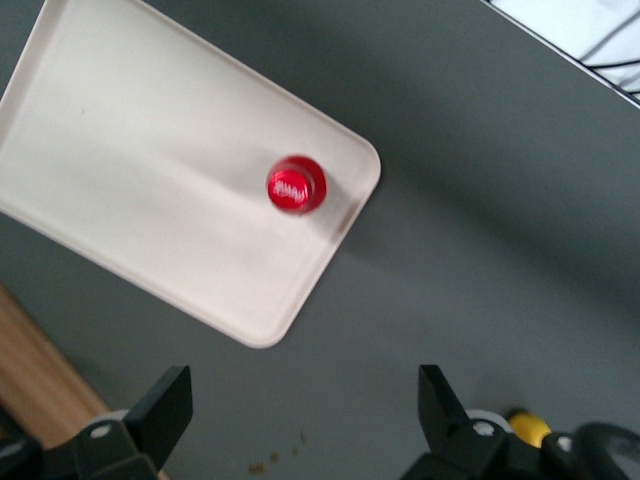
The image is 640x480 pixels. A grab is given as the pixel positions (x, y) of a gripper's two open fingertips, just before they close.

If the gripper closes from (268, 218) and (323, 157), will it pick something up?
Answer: Yes

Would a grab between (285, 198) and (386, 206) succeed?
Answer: No

